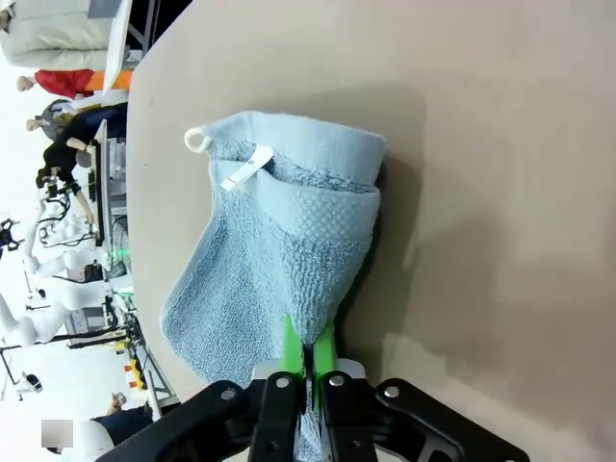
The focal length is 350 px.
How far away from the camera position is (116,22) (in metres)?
0.964

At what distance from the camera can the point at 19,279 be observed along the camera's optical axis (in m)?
2.671

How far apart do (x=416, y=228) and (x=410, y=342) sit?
50mm

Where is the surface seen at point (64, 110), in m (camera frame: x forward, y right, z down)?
(2.968, -2.699, -1.422)

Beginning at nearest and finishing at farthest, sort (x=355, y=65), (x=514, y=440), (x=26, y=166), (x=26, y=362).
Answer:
1. (x=514, y=440)
2. (x=355, y=65)
3. (x=26, y=362)
4. (x=26, y=166)

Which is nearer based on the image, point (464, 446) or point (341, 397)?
point (464, 446)

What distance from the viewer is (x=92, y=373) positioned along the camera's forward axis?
261.4 centimetres

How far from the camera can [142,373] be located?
1.622 metres

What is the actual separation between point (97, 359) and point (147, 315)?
2.765 meters

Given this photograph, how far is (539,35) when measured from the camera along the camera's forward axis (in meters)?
0.082

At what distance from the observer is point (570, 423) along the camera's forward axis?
86mm

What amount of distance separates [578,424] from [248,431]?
0.117m

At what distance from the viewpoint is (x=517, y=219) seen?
0.102m

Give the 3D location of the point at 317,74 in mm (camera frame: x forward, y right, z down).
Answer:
(171, 4, -87)

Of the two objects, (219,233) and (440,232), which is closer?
(440,232)

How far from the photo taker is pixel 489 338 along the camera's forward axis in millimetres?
114

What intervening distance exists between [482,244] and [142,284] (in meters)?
0.672

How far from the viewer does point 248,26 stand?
0.221m

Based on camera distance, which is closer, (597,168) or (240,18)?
(597,168)

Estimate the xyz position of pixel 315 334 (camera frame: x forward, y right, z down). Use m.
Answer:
(0.141, 0.002, 0.039)

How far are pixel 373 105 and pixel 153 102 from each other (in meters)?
0.431

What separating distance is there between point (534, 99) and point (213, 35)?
280 mm

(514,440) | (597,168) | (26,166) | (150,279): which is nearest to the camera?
(597,168)
